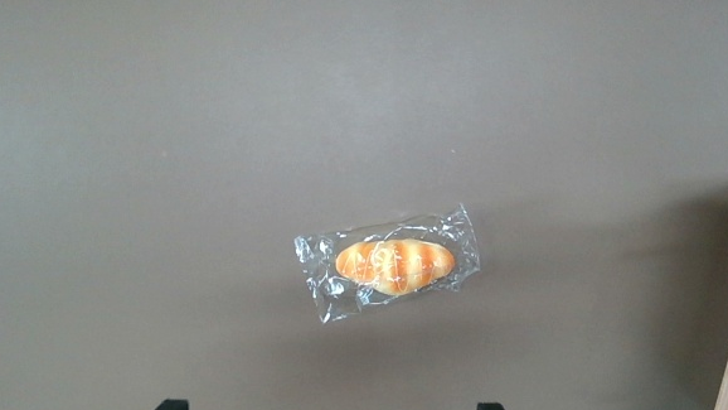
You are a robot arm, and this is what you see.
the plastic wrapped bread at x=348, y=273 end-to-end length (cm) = 20.1
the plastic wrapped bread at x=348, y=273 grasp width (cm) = 8.8
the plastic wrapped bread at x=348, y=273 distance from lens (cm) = 55.8
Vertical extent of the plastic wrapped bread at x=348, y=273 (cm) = 3.0
